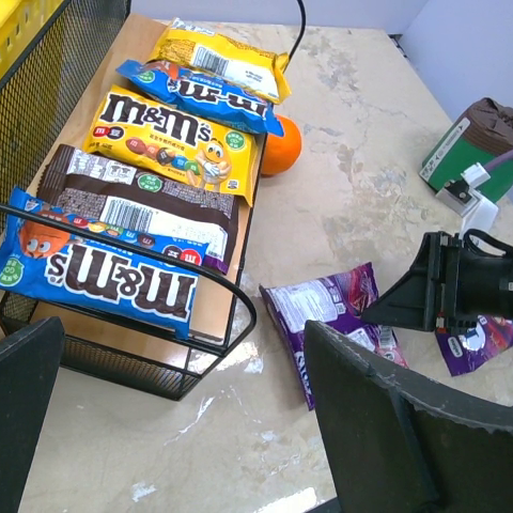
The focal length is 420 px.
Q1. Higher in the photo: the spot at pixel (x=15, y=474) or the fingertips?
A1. the fingertips

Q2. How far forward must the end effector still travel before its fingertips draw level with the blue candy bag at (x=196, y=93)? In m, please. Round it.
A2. 0.23

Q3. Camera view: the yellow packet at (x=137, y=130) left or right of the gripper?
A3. left

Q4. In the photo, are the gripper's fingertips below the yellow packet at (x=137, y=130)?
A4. yes

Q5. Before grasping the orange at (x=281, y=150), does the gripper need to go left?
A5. no

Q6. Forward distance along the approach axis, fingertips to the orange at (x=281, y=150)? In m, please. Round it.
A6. 0.36

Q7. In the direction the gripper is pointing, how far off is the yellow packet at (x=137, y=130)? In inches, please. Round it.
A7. 7

